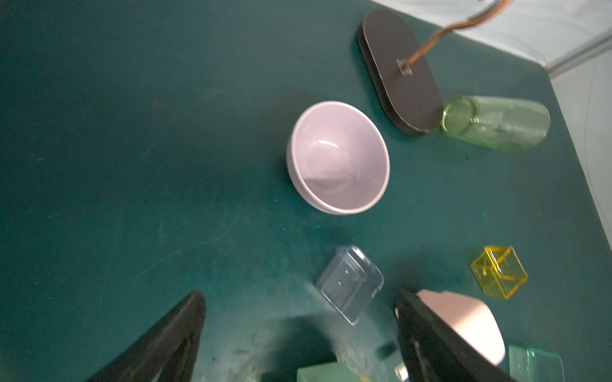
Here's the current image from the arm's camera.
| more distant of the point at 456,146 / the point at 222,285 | point at 456,146 |
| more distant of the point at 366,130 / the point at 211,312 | point at 366,130 |
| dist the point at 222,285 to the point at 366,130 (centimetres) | 21.9 |
